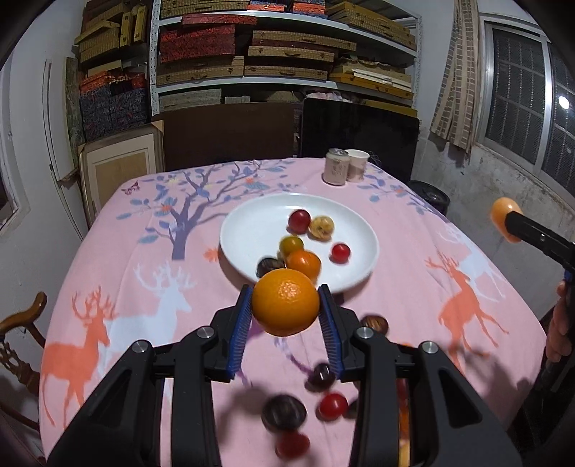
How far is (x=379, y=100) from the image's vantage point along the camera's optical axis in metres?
1.33

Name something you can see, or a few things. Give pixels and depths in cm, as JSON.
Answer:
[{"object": "white plate", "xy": [248, 230], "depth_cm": 38.1}, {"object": "paper cup", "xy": [357, 165], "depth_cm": 57.1}, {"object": "tangerine", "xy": [304, 264], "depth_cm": 28.0}, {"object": "small tomato", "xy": [340, 253], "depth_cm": 32.8}, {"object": "can", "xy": [335, 167], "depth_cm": 54.9}, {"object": "bench", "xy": [108, 273], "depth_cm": 27.5}]

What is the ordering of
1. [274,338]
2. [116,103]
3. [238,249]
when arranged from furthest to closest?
[116,103] → [238,249] → [274,338]

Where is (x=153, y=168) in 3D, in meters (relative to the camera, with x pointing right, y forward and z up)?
(-0.784, 1.113, 0.408)

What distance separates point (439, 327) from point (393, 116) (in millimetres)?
1572

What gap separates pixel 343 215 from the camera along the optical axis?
420 mm

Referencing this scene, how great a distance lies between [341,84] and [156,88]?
1.19 meters

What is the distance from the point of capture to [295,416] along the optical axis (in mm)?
153

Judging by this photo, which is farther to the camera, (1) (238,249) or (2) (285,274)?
(1) (238,249)

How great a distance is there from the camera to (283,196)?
1.470ft

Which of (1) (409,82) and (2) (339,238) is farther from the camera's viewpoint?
(1) (409,82)

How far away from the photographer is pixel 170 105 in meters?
1.05

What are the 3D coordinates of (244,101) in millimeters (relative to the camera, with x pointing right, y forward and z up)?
(-250, 1182, 849)

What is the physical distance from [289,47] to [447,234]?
1302 millimetres

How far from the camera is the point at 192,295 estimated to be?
279 mm

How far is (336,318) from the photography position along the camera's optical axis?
0.09 metres

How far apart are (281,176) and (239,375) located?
0.50m

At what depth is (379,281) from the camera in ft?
1.04
